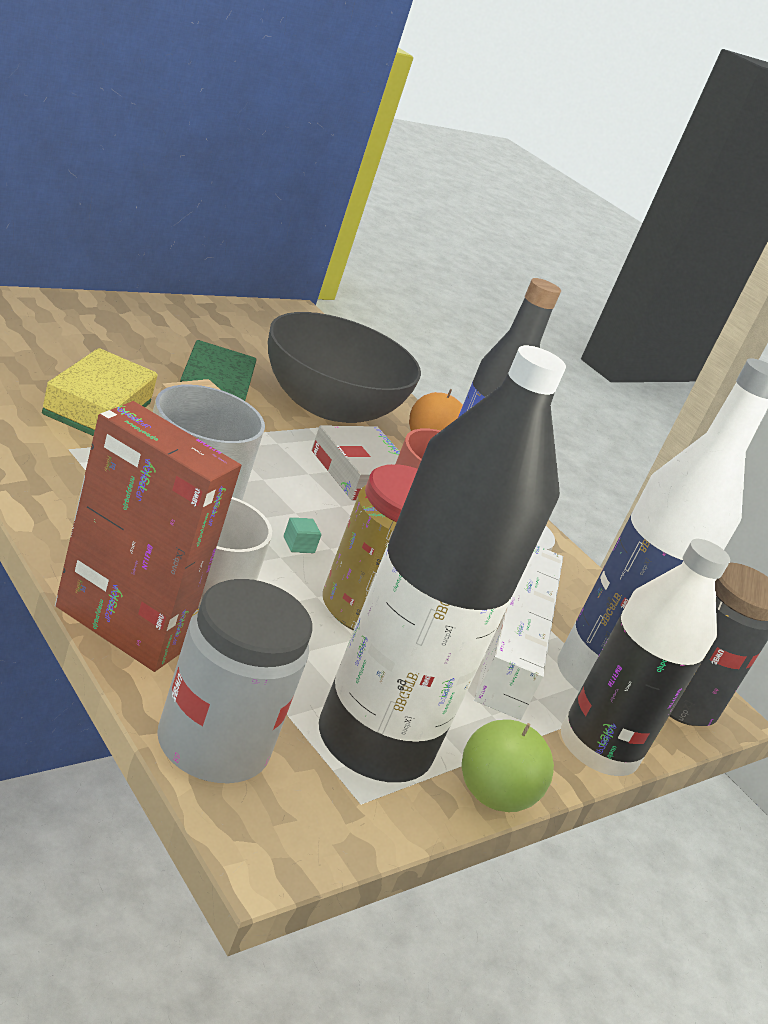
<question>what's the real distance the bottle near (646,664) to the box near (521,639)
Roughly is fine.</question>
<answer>Around 11 cm, point to point.</answer>
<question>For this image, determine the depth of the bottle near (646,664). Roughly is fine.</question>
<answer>About 83 cm from the camera.</answer>
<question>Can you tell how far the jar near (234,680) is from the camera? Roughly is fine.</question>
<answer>70 cm from the camera.</answer>
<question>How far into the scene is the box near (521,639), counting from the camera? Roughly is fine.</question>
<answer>The camera is 91 cm from the box near (521,639).</answer>
